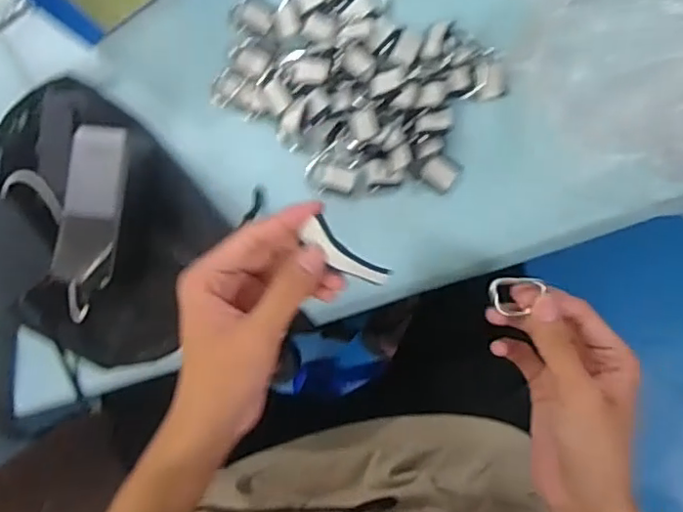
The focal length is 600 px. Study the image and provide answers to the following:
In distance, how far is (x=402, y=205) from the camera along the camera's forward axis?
49.8 cm

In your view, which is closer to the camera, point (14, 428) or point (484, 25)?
point (484, 25)

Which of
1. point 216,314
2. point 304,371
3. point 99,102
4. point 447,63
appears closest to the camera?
point 216,314

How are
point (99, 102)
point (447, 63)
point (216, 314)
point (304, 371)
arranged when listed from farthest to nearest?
point (304, 371), point (99, 102), point (447, 63), point (216, 314)

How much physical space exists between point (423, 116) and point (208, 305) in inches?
9.41

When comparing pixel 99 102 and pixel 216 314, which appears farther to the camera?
pixel 99 102

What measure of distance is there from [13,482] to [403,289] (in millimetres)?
585

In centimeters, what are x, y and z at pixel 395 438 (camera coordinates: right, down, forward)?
(5.3, 17.9, 58.4)

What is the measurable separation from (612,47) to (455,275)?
20.4 cm

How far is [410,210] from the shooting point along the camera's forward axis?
497mm

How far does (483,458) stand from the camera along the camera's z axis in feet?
1.848

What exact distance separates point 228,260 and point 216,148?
20.3 centimetres

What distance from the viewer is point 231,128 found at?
1.765 ft

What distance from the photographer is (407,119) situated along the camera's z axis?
48.2cm

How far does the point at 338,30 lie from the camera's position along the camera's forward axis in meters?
0.511

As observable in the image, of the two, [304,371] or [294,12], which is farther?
[304,371]

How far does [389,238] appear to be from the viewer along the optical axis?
49.9cm

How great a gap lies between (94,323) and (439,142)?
1.095 feet

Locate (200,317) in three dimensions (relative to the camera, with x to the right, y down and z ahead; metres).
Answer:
(-0.083, 0.036, 0.353)

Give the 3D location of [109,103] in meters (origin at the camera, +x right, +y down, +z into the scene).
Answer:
(-0.211, -0.140, 0.544)

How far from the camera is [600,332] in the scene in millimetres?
381

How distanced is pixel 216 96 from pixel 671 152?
379mm

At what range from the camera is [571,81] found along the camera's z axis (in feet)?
1.368
